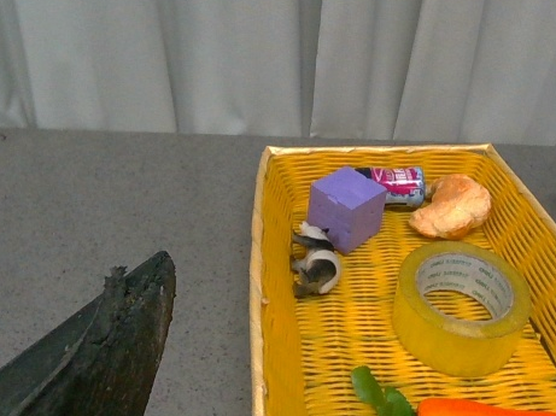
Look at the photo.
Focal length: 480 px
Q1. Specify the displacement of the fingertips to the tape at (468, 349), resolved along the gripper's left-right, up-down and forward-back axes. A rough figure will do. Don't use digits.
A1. right: ten centimetres; down: twenty-three centimetres; forward: seventeen centimetres

